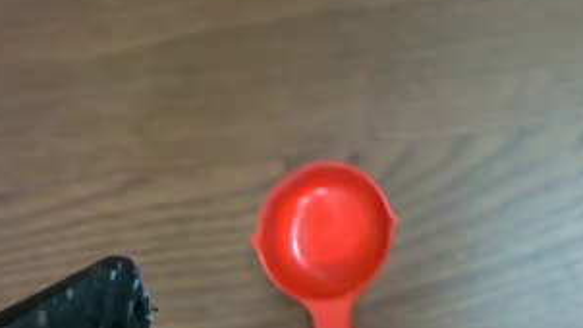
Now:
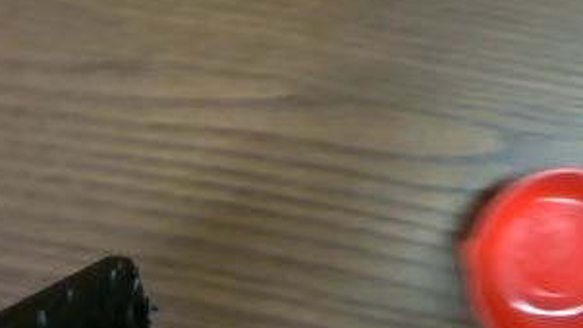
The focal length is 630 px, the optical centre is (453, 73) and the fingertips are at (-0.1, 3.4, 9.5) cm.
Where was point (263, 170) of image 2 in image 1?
[119, 238]
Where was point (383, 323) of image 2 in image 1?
[225, 316]
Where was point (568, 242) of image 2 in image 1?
[327, 217]
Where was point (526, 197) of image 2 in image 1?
[290, 196]
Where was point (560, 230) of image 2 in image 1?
[320, 211]
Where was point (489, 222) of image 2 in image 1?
[269, 220]
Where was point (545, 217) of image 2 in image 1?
[308, 205]
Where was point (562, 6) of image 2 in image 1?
[310, 60]
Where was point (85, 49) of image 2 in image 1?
out of view
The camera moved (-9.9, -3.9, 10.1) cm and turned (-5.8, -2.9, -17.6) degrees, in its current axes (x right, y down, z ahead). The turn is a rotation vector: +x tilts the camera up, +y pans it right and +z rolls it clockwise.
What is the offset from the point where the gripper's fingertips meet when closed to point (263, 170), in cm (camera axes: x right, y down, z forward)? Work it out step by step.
Match in image 1: (119, 238)
Lens distortion: small
With the camera's turn undone = (119, 238) rotated by (5.8, 2.9, 17.6) degrees = (139, 70)
Parallax in x = 139 - 263 = -124 px
Pixels from centre = 139 - 453 = -314 px
Depth = (focal length · move right - pixels from centre · move ahead) / parallax = (630 · (-9.9) - (-314) · 10.1) / (-124) = (-6237 - (-3171.4)) / (-124) = -3065.6 / (-124) = 24.7 cm
Right of the camera = (x - centre x) · depth / focal length = (263 - 453) · 24.7 / 630 = -7.4 cm
Down from the camera = (y - centre y) · depth / focal length = (170 - 73) · 24.7 / 630 = 3.8 cm
From the fingertips = (right, down, depth) - fingertips = (-7.4, 3.8, 24.7) - (-0.1, 3.4, 9.5) = (-7.3, 0.4, 15.2) cm
Between the fingers? no
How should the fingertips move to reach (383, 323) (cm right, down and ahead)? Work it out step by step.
Match in image 1: (225, 316)
Lens distortion: small
With the camera's turn undone = (225, 316) rotated by (5.8, 2.9, 17.6) degrees = (216, 172)
Parallax in x = 216 - 383 = -167 px
Pixels from centre = 216 - 453 = -237 px
Depth = (focal length · move right - pixels from centre · move ahead) / parallax = (630 · (-9.9) - (-237) · 10.1) / (-167) = (-6237 - (-2393.7)) / (-167) = -3843.3 / (-167) = 23.0 cm
Right of the camera = (x - centre x) · depth / focal length = (383 - 453) · 23.0 / 630 = -2.6 cm
Down from the camera = (y - centre y) · depth / focal length = (323 - 73) · 23.0 / 630 = 9.1 cm
From the fingertips = (right, down, depth) - fingertips = (-2.6, 9.1, 23.0) - (-0.1, 3.4, 9.5) = (-2.5, 5.7, 13.5) cm
Between the fingers? no
